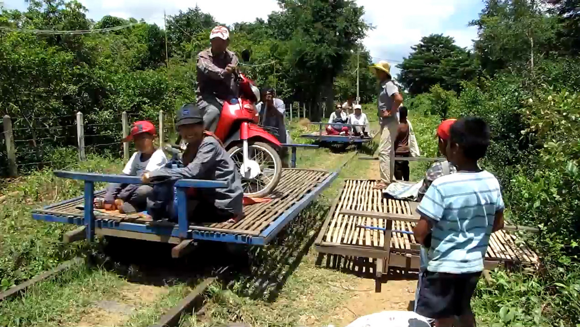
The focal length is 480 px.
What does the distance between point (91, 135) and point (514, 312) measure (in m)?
8.42

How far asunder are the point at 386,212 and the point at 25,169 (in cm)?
641

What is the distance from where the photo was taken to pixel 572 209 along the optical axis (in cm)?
446

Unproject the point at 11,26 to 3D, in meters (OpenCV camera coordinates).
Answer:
(-6.23, -3.06, 10.66)

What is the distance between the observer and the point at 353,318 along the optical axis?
4.05 m

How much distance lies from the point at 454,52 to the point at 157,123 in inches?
2315

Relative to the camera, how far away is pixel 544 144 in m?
4.79

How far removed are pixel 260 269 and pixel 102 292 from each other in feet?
4.82

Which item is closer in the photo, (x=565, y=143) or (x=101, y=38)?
(x=565, y=143)

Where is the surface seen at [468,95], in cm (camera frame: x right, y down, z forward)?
(565, -217, 1515)

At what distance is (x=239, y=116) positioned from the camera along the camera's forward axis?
564 cm

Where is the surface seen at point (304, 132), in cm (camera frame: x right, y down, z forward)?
(61, -134, 2048)

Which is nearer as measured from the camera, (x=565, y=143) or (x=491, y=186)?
(x=491, y=186)

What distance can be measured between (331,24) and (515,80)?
2147 centimetres

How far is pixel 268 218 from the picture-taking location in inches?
181

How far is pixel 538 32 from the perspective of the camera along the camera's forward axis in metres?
26.5

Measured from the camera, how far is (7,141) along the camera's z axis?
788cm

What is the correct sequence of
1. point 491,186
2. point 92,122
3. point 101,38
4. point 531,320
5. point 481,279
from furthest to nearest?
point 101,38
point 92,122
point 481,279
point 531,320
point 491,186

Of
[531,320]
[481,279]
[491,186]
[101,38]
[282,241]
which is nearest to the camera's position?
[491,186]

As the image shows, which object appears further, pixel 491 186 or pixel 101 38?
pixel 101 38

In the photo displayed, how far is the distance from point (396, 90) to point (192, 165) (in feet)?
11.8

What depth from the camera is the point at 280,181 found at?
6.96 metres

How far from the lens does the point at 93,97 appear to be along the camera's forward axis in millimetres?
11031
